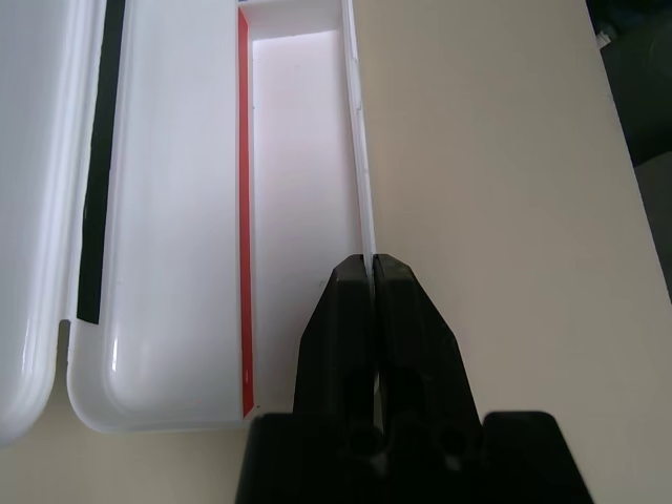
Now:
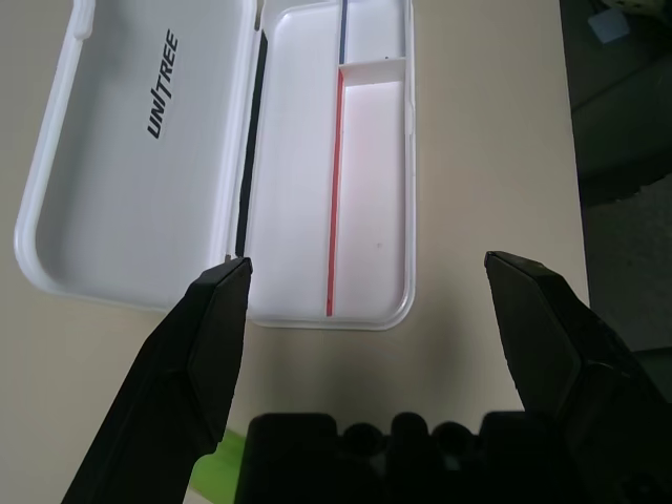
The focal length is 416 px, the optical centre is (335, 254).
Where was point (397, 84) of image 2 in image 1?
[331, 35]
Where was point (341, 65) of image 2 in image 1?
[243, 3]
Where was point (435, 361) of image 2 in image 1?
hidden
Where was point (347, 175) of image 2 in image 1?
[263, 177]
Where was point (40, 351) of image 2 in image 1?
out of view
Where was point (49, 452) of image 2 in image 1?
out of view
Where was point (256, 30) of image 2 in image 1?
out of view
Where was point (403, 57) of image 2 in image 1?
out of view
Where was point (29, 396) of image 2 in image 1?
out of view
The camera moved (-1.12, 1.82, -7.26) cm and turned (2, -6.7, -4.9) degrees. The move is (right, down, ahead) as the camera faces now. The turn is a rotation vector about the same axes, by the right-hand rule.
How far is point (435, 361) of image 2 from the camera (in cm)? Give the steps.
In image 1: hidden, so can't triangulate
Estimated depth ≈ 17.8 cm
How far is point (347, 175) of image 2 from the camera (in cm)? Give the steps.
In image 1: (263, 177)
Lens distortion: small
With the camera's turn undone = (263, 177) rotated by (-2, 6.7, 4.9) degrees = (319, 189)
Parallax in x = 319 - 347 = -28 px
Pixels from centre = 319 - 335 = -16 px
Depth = (focal length · move right - pixels from centre · move ahead) / parallax = (416 · (-1.12) - (-16) · (-7.26)) / (-28) = (-465.92 - 116.16) / (-28) = -582.08 / (-28) = 20.8 cm
